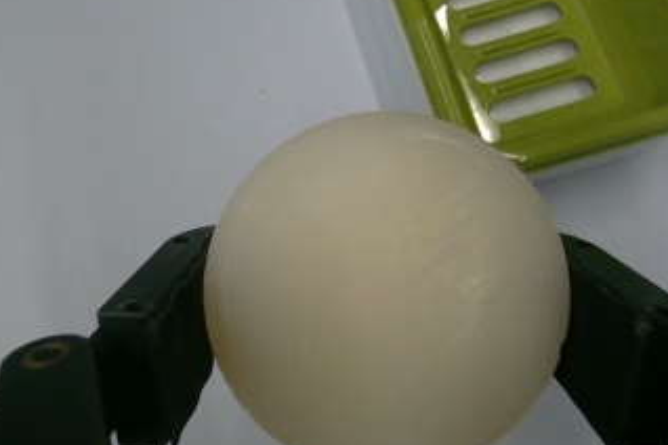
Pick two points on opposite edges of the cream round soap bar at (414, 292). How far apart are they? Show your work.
Physical size: about 6.3 cm
Endpoints: (206, 292), (568, 292)
Size in pixels = 568 - 206 = 362 px
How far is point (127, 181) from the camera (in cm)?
19.1
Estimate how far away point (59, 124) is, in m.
0.199
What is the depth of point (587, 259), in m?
0.082
